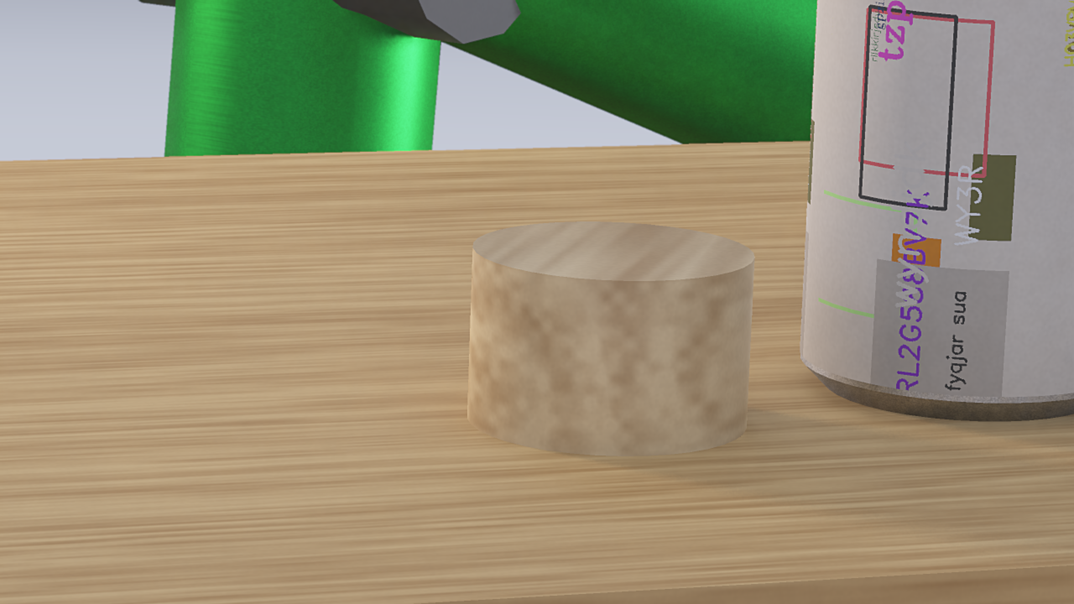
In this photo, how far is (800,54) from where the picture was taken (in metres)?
1.01

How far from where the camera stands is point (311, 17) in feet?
3.15

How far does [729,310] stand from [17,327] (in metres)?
0.13

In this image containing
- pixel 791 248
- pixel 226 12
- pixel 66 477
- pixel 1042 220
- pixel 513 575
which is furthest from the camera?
pixel 226 12

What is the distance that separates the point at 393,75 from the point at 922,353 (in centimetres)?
33.6

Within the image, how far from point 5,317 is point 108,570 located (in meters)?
0.15

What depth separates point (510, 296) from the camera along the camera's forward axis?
63.1 centimetres

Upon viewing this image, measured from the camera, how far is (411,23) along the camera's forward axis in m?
0.96

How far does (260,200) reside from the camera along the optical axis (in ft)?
2.65

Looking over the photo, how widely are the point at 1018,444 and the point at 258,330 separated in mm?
134

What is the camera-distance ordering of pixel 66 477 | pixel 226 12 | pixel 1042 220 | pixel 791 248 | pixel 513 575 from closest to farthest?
pixel 513 575 → pixel 66 477 → pixel 1042 220 → pixel 791 248 → pixel 226 12

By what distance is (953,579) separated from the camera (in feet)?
1.89

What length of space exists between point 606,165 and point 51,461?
0.26 metres

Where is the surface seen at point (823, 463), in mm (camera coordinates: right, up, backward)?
(43, -24, -630)

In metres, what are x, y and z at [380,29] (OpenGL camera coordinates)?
(-0.036, 0.063, -0.966)

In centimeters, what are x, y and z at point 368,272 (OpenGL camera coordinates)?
(-3.0, 0.5, -74.9)

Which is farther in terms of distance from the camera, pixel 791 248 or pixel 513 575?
pixel 791 248

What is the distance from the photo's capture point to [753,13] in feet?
3.30

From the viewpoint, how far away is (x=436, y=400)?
0.66m

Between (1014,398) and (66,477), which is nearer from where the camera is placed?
(66,477)

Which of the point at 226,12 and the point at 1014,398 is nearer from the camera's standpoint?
the point at 1014,398

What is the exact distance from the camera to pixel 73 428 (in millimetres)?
634

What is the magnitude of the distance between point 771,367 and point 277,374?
8.2cm
